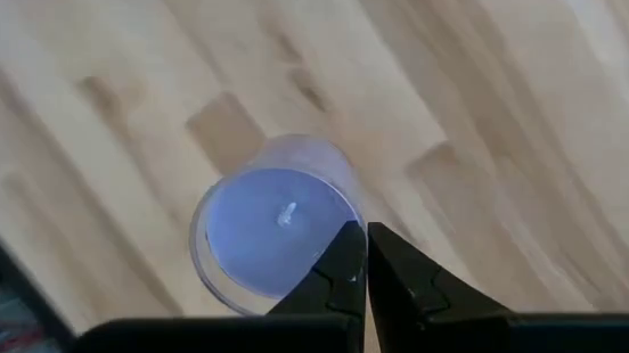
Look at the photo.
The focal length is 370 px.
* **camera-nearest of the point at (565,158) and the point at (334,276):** The point at (334,276)
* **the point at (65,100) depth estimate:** 26.1 cm
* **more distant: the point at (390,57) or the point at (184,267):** The point at (184,267)
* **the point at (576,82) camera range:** 19.4 cm
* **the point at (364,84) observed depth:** 21.7 cm
